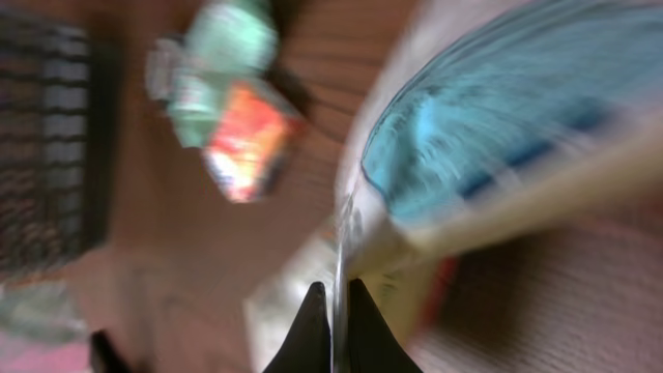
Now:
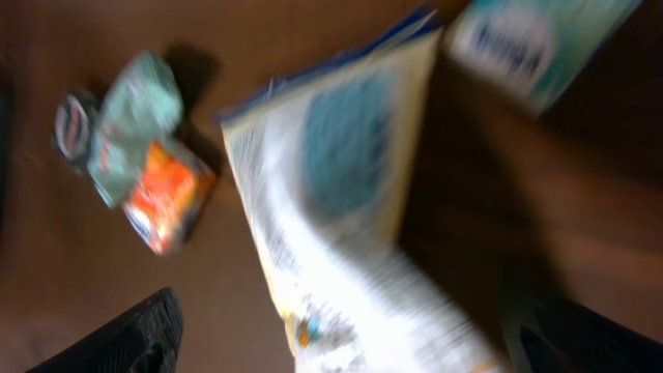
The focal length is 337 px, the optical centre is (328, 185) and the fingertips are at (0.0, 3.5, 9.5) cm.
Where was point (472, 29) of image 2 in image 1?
out of view
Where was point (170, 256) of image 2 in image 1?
[249, 205]
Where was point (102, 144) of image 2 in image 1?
[185, 80]
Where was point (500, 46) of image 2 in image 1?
out of view
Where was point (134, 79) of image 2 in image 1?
[221, 4]
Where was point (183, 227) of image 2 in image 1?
[267, 176]
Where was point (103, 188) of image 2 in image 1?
[182, 127]
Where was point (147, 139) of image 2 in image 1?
[233, 75]
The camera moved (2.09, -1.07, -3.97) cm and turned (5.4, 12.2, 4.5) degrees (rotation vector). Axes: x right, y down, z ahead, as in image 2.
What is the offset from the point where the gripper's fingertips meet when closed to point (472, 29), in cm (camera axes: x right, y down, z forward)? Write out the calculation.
Match in image 1: out of view, so can't triangulate
Estimated depth ≈ 14.1 cm
Right of the camera = (x - centre x) · depth / focal length = (472 - 328) · 14.1 / 337 = 6.0 cm
Down from the camera = (y - centre y) · depth / focal length = (29 - 185) · 14.1 / 337 = -6.5 cm
From the fingertips = (right, down, depth) - fingertips = (6.0, -6.5, 14.1) - (0.0, 3.5, 9.5) = (6.0, -10.0, 4.6) cm
Between the fingers? no
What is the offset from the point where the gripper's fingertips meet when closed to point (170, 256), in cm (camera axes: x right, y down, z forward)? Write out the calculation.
Match in image 1: (249, 205)
Lens distortion: small
With the camera's turn undone = (249, 205) rotated by (-5.4, -12.2, -4.5) degrees = (170, 250)
Shift in y = 250 - 256 = -6 px, too small to triangulate
Estimated depth ≈ 27.8 cm
Right of the camera = (x - centre x) · depth / focal length = (170 - 328) · 27.8 / 337 = -13.0 cm
Down from the camera = (y - centre y) · depth / focal length = (256 - 185) · 27.8 / 337 = 5.9 cm
From the fingertips = (right, down, depth) - fingertips = (-13.0, 5.9, 27.8) - (0.0, 3.5, 9.5) = (-13.0, 2.4, 18.3) cm
Between the fingers? no
